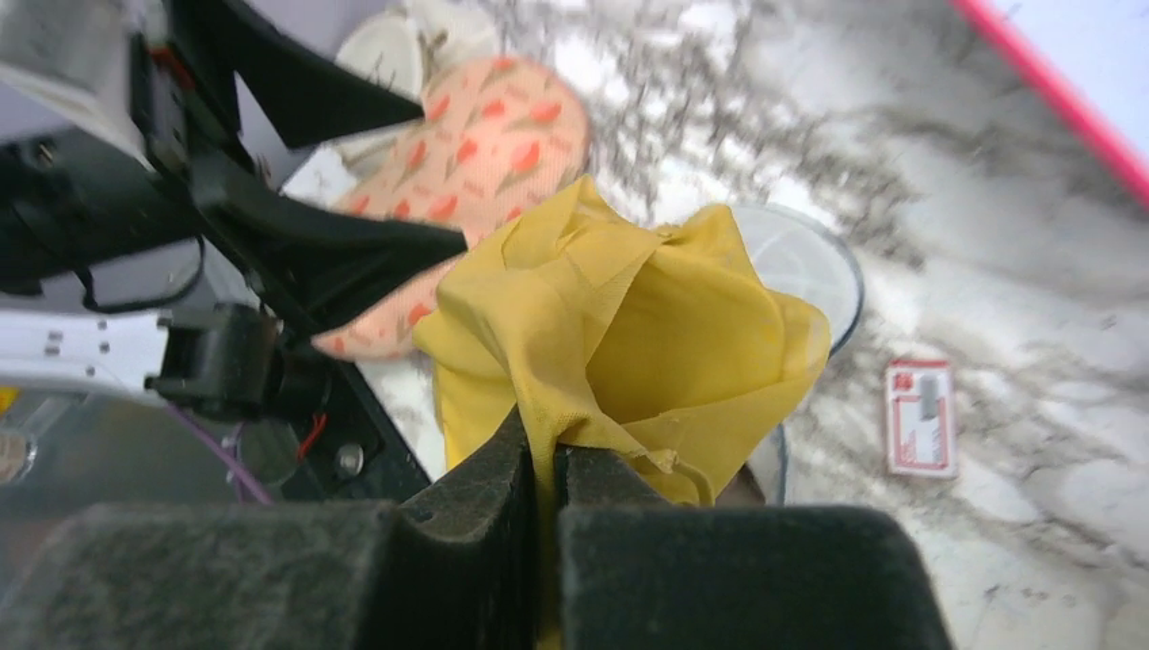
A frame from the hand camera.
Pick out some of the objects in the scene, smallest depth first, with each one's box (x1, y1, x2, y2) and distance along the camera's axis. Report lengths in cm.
- white pink-edged board: [885, 359, 958, 478]; 36.0 cm
- clear glass bowl: [730, 203, 864, 505]; 43.2 cm
- orange patterned oven mitt: [313, 57, 589, 360]; 49.8 cm

